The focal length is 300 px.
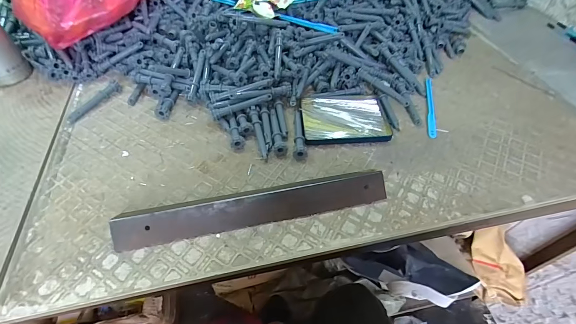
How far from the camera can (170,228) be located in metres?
0.330

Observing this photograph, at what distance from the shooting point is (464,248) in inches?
34.86

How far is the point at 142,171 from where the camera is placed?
393mm

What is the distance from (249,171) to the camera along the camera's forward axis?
0.396 m

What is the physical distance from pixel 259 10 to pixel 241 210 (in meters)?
0.370

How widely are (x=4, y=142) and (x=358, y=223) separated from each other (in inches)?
19.55

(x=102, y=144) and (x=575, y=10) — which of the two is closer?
(x=102, y=144)

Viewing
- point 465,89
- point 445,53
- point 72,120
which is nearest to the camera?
point 72,120

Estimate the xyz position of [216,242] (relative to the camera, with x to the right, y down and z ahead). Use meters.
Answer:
(-0.081, 0.091, 0.333)

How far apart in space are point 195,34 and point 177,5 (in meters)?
0.107

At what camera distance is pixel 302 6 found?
0.556 meters

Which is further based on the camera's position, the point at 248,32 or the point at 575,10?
the point at 575,10

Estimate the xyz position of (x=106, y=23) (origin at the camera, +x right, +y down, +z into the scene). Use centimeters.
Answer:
(-31.8, -24.2, 51.7)

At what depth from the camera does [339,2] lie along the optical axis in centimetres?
55.7

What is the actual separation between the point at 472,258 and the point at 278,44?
791mm

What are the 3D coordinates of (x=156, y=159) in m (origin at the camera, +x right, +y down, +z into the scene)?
(-0.179, -0.003, 0.405)

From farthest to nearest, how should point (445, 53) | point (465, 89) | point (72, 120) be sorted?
point (445, 53) → point (465, 89) → point (72, 120)

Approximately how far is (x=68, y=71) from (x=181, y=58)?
19.0cm

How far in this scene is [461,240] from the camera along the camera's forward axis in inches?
35.82

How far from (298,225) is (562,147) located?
1.300 feet

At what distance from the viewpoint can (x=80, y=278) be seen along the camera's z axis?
0.307m

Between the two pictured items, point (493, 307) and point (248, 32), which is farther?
point (493, 307)

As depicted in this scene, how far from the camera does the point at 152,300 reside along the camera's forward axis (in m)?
0.800
